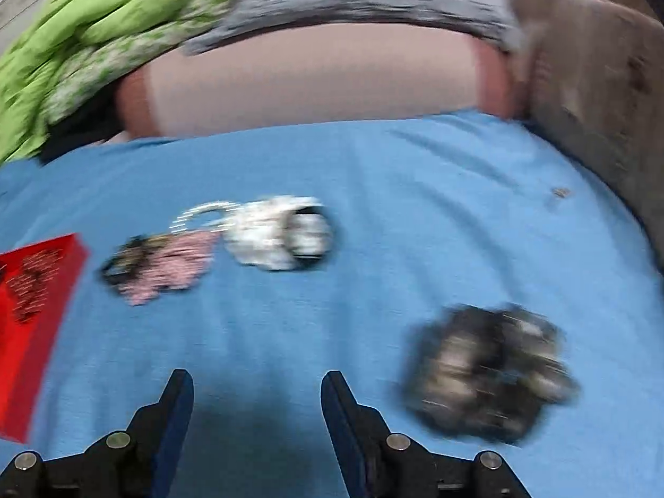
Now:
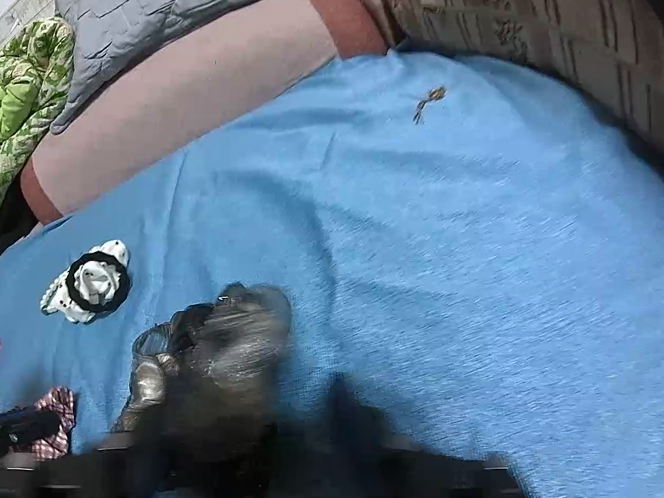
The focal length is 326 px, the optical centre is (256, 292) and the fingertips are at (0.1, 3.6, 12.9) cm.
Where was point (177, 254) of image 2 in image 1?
[384, 242]
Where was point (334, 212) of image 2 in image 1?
[525, 266]
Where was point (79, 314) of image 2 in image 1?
[271, 260]
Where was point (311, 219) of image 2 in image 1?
[505, 264]
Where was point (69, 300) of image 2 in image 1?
[273, 243]
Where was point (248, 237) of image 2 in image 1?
[451, 257]
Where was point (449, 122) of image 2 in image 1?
[572, 222]
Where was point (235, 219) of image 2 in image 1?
[434, 233]
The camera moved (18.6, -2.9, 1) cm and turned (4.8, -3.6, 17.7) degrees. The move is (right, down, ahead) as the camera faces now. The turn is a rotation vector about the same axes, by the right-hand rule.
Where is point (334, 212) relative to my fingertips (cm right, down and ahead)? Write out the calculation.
In image 1: (525, 266)
Lens distortion: too large to triangulate
Estimated depth ≈ 20.9 cm
Right of the camera ≈ 5.2 cm
Down from the camera ≈ -5.4 cm
From the fingertips = (right, down, depth) − fingertips = (5.2, -5.4, 20.9) − (0.1, 3.6, 12.9) = (5.1, -9.0, 8.0) cm
Between the fingers? no
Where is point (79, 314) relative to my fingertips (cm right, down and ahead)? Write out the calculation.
In image 1: (271, 260)
Lens distortion: too large to triangulate
Estimated depth ≈ 26.4 cm
Right of the camera ≈ -16.0 cm
Down from the camera ≈ 2.0 cm
From the fingertips = (right, down, depth) − fingertips = (-16.0, 2.0, 26.4) − (0.1, 3.6, 12.9) = (-16.1, -1.6, 13.5) cm
Between the fingers? no
